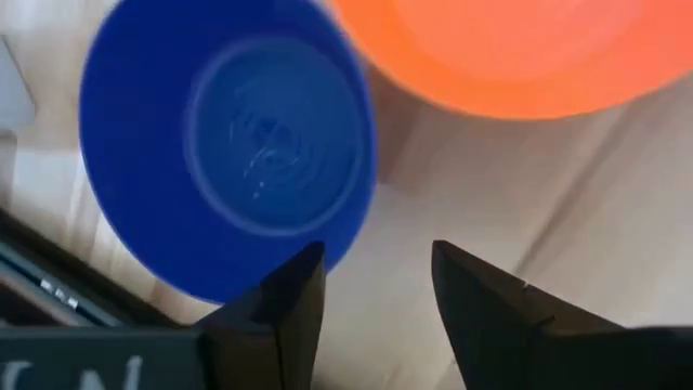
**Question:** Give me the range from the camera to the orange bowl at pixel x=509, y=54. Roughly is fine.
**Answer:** Around 13 cm.

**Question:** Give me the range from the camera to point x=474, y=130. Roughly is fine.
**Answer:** Around 14 cm.

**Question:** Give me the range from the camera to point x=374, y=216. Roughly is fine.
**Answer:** Around 16 cm.

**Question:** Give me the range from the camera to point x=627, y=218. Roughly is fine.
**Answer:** Around 14 cm.

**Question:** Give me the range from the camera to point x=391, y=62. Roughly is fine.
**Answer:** Around 11 cm.

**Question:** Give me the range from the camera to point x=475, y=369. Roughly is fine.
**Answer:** Around 8 cm.

